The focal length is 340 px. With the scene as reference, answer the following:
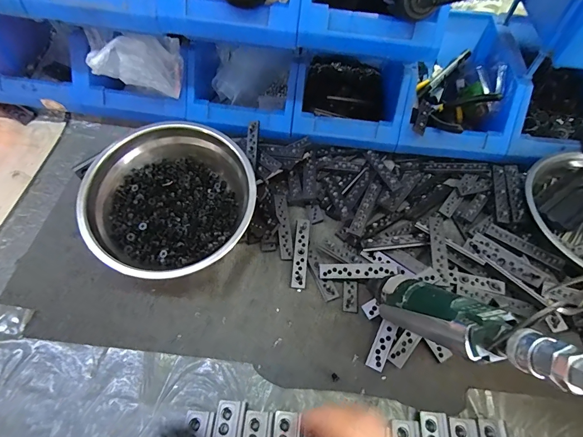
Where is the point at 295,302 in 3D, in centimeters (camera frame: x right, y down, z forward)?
(0.4, 9.8, 39.2)

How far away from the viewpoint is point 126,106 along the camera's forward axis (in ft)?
1.67

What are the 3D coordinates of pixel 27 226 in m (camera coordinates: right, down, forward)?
(-0.337, 0.010, 0.430)

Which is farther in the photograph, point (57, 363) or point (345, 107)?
point (345, 107)

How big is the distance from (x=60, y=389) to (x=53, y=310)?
0.09 metres

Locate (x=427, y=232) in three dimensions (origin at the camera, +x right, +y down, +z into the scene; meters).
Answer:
(0.171, 0.017, 0.423)

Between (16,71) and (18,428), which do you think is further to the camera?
(16,71)

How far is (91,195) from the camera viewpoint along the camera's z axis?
1.282ft

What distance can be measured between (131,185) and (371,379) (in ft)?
1.19

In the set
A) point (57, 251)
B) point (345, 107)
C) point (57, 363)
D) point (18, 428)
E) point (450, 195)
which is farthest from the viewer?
point (345, 107)

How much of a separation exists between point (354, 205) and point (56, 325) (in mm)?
374

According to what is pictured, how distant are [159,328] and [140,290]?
50mm

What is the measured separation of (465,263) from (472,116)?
10.34 inches

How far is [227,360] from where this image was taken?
0.36 metres

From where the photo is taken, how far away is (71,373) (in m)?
0.34

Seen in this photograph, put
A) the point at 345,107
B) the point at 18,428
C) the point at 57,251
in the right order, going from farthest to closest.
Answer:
the point at 345,107, the point at 57,251, the point at 18,428

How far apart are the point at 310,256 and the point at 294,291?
0.163 ft

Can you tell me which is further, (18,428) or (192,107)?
(192,107)

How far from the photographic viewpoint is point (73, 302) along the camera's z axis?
1.254 ft

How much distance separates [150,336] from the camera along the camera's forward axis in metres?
0.37

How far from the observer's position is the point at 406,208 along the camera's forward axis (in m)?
0.46

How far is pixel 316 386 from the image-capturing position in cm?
34.6

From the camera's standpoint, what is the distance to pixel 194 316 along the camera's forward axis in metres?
0.38
